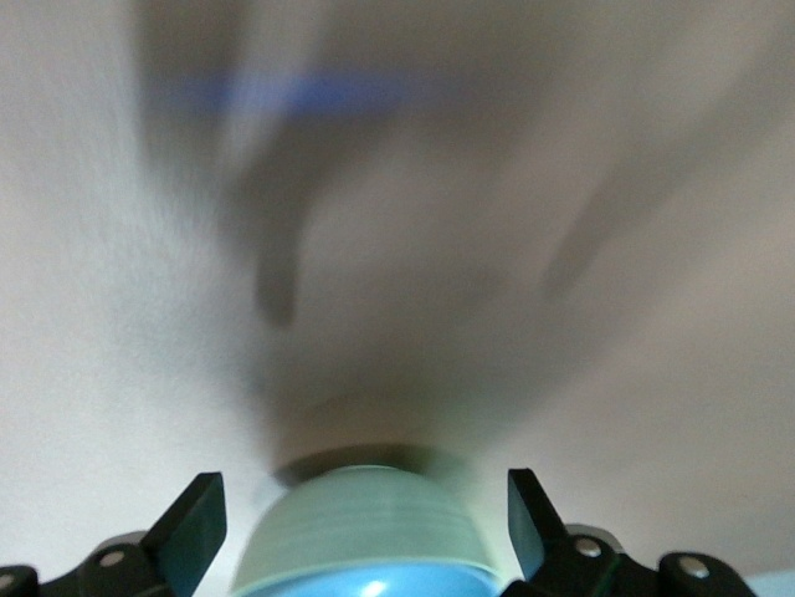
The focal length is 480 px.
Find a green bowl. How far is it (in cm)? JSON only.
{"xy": [360, 516], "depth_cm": 21.6}
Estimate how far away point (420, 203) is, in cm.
14.2
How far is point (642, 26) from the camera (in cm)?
11.2
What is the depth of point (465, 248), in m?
0.157
